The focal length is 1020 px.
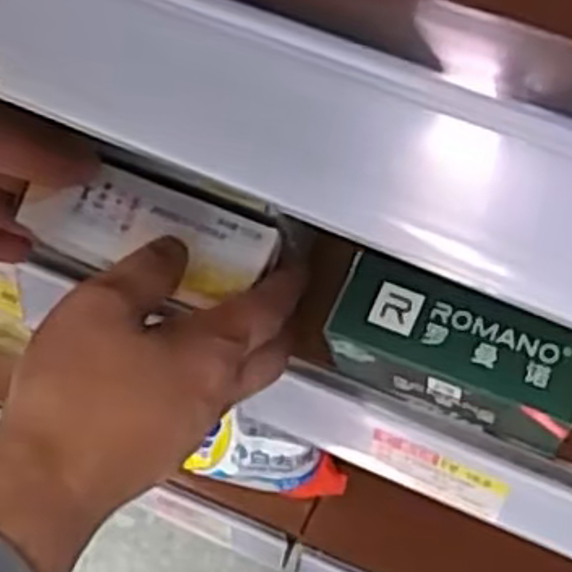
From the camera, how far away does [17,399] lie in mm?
314

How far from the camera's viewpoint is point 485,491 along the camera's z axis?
0.437 metres

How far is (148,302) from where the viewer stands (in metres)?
0.350

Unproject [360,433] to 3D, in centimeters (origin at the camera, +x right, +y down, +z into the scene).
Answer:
(3.3, 6.6, 45.2)

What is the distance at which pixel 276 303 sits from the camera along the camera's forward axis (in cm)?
39.1

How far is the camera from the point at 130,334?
33.6cm

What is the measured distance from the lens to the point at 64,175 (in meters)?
0.408

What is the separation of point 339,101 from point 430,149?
0.018 metres

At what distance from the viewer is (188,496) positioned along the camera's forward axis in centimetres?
79.6

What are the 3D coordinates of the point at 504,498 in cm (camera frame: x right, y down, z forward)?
(9.5, 9.2, 43.3)

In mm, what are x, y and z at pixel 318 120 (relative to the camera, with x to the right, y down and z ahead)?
(6, -30, 189)

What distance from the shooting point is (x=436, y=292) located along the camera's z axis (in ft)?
1.252

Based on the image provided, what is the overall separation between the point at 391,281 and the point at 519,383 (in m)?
0.062

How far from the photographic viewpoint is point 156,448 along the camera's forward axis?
1.125 ft
